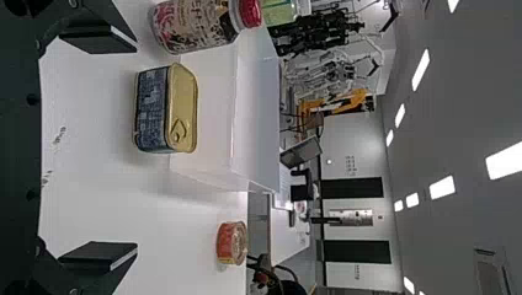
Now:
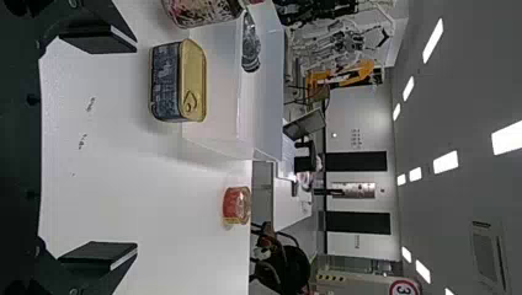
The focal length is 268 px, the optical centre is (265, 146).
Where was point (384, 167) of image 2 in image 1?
[380, 193]
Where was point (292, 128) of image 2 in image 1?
[287, 156]
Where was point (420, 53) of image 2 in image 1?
[409, 81]
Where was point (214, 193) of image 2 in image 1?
[207, 230]
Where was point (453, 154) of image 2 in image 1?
[449, 179]
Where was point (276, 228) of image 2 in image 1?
[273, 261]
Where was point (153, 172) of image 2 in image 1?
[135, 211]
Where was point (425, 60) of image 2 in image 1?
[414, 88]
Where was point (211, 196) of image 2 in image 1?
[202, 233]
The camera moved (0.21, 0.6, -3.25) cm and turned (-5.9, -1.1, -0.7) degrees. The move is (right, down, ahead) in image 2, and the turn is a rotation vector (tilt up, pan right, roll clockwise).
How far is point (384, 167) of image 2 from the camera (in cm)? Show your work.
Match in image 1: (380, 193)
Lens distortion: small
Without the rotation = (380, 193) rotated by (5.9, 1.1, 0.7) degrees = (384, 167)
Parallax in x = 384 - 384 = 0 px, too small to triangulate
Depth by eye ≈ 865.9 cm
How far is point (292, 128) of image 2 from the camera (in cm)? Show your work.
Match in image 1: (287, 156)
Lens distortion: small
Without the rotation = (287, 156) rotated by (5.9, 1.1, 0.7) degrees = (292, 129)
Parallax in y = 129 - 128 = 1 px, too small to triangulate
Depth by eye ≈ 156.4 cm
